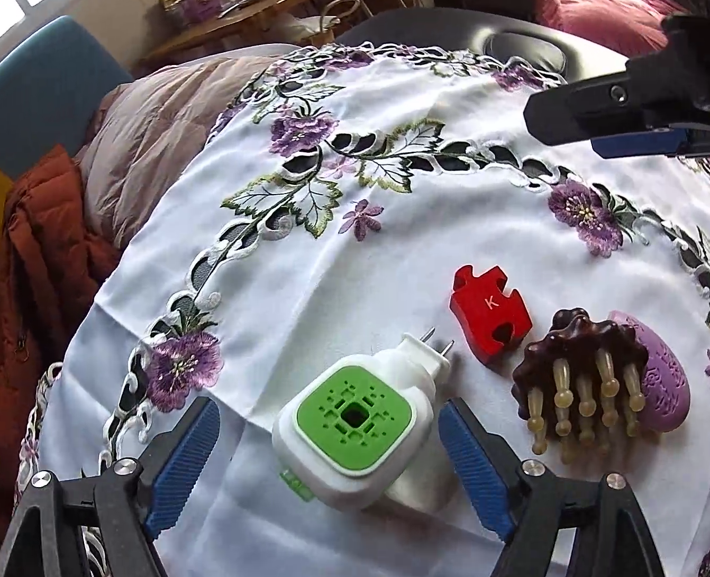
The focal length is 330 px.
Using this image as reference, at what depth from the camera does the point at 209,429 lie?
0.329 feet

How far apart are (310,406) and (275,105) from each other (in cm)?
30.1

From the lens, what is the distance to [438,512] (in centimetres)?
11.7

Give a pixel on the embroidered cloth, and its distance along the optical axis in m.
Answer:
(388,216), 0.197 m

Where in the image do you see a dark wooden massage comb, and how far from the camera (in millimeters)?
(580,379), 96 millimeters

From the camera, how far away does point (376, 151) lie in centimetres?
22.9

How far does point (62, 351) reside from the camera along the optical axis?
32.2cm

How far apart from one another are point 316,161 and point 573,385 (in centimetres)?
22.1

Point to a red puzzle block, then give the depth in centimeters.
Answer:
(490,314), 14.6 centimeters

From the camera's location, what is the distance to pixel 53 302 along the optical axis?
0.310 m

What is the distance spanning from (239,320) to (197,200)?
5.08 inches

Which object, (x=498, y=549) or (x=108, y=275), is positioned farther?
(x=108, y=275)

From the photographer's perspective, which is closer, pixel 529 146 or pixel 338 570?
pixel 338 570

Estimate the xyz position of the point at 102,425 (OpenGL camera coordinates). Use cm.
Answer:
(-17.6, -9.5, -16.3)

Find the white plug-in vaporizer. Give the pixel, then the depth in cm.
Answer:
[362,438], 10.4 cm

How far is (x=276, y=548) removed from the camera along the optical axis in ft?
0.388

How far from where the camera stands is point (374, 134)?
238 millimetres

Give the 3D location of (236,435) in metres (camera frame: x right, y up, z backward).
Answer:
(-0.061, -0.077, -0.150)

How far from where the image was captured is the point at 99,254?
1.131 ft

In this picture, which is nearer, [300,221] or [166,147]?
[300,221]

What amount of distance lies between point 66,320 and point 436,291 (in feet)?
1.558

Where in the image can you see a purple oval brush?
[663,373]
